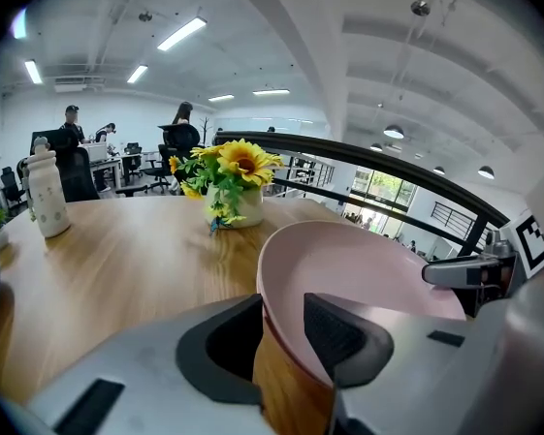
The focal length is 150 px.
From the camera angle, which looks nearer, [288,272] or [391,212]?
[288,272]

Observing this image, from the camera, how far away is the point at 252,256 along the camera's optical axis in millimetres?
218

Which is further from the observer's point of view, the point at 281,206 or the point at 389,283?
the point at 281,206

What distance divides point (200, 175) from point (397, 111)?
5358mm

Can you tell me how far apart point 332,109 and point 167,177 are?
4.174 metres

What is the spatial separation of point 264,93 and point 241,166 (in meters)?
5.144

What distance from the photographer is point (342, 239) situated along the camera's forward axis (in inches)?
7.79

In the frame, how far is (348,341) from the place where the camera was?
0.051m

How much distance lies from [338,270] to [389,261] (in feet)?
0.280

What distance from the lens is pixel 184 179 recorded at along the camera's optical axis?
10.89 inches

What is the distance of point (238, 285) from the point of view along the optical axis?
164mm

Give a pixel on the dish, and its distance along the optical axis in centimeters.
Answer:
[356,267], 17.9 centimeters

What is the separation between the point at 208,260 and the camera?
194 millimetres

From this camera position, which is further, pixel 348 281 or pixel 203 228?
pixel 203 228

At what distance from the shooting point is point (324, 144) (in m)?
0.592

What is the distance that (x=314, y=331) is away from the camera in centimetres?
7.6

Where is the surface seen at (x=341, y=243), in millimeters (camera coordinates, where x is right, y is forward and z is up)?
(100, 196, -38)

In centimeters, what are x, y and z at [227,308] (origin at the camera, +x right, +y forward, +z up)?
(-2.5, 7.2, -5.1)
